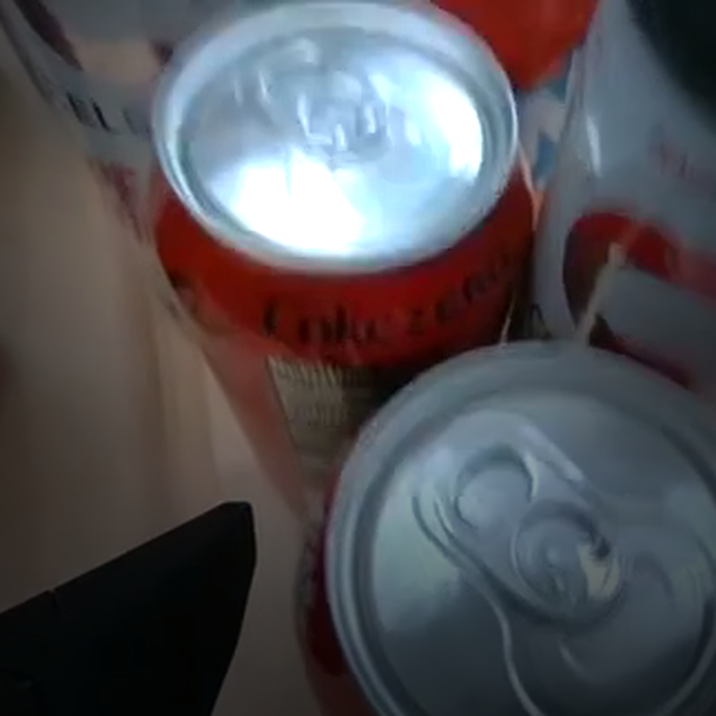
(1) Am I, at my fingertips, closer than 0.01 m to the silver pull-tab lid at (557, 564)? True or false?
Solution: false
